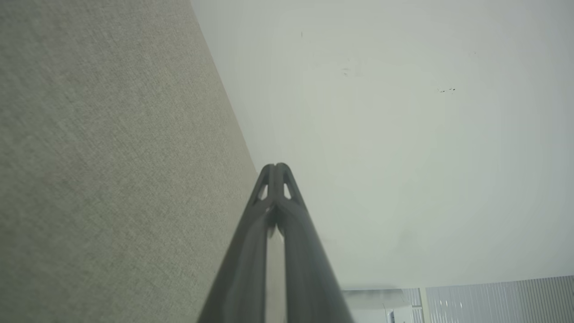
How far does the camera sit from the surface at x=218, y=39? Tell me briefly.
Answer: 0.523 meters, roughly.
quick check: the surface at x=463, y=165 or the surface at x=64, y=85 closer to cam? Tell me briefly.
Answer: The surface at x=64, y=85 is closer.
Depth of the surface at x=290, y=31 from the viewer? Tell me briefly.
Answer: Roughly 0.509 meters.
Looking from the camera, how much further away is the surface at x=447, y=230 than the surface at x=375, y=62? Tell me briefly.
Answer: Around 0.364 meters deeper.
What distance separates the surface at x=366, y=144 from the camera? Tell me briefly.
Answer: The depth is 0.685 meters.
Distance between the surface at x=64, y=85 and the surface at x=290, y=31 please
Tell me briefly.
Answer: approx 0.473 meters
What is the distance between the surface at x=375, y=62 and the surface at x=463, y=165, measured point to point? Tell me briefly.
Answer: The distance is about 0.494 meters.
